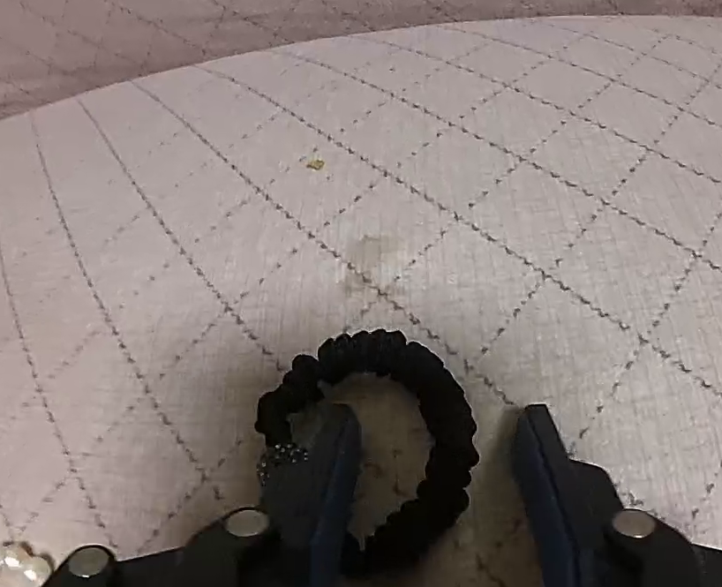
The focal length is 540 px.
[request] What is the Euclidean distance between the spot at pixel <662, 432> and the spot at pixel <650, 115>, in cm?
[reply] That's roughly 13.0 centimetres.
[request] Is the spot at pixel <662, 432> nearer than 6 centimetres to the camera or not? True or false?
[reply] false
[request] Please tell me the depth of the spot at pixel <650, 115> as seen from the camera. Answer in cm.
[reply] 18.0 centimetres.
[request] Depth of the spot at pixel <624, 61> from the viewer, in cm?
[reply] Roughly 20.7 centimetres.
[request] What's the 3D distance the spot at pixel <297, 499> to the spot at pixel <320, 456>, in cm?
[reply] Somewhere around 1.4 centimetres.
